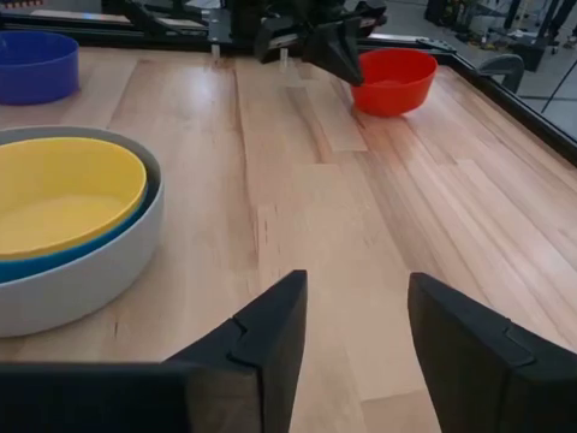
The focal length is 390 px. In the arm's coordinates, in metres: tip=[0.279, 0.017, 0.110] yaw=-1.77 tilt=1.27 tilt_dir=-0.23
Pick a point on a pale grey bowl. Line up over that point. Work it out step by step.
Pale grey bowl: at (21, 307)
Going straight down, the gripper lands: below the picture
Error right in the picture: about -0.153 m
Error up in the picture: about 0.048 m
Picture right, in the arm's axes = (cos(yaw), sin(yaw)) = (cos(-1.77), sin(-1.77)) = (-0.198, -0.980)
Picture up, in the arm's axes = (-sin(yaw), cos(yaw)) = (0.980, -0.198)
Move = error right * picture right + error up * picture up = -0.153 * (-0.198, -0.980) + 0.048 * (0.980, -0.198) = (0.077, 0.140) m
New position = tip + move = (0.279, 0.017) + (0.077, 0.140) = (0.356, 0.157) m
Distance to move = sqrt(0.077^2 + 0.140^2) = 0.160 m
Lined up to begin with (within 0.02 m)? 0.160 >= 0.02, so no
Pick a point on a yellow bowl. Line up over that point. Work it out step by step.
Yellow bowl: at (41, 193)
Going straight down, the gripper lands: below the picture
Error right in the picture: about -0.209 m
Error up in the picture: about 0.155 m
Picture right, in the arm's axes = (cos(yaw), sin(yaw)) = (cos(-1.77), sin(-1.77)) = (-0.198, -0.980)
Picture up, in the arm's axes = (-sin(yaw), cos(yaw)) = (0.980, -0.198)
Move = error right * picture right + error up * picture up = -0.209 * (-0.198, -0.980) + 0.155 * (0.980, -0.198) = (0.193, 0.174) m
New position = tip + move = (0.279, 0.017) + (0.193, 0.174) = (0.472, 0.191) m
Distance to move = sqrt(0.193^2 + 0.174^2) = 0.260 m
Lined up to begin with (within 0.02 m)? 0.260 >= 0.02, so no
